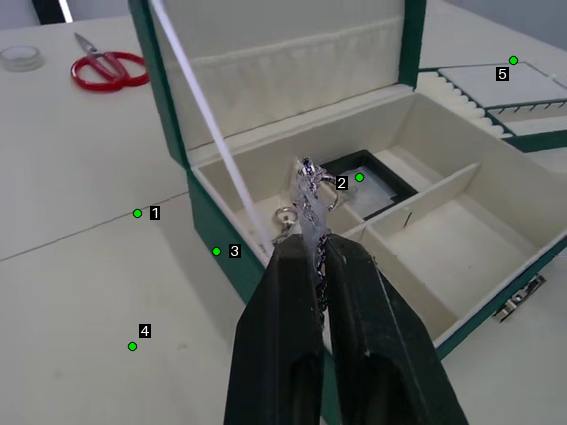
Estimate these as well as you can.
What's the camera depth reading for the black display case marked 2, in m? About 0.294 m.
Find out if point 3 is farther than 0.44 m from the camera Nope.
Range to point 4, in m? About 0.198 m.
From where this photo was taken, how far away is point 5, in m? About 0.532 m.
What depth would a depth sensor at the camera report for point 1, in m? About 0.264 m.
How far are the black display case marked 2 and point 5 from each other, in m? About 0.430 m.
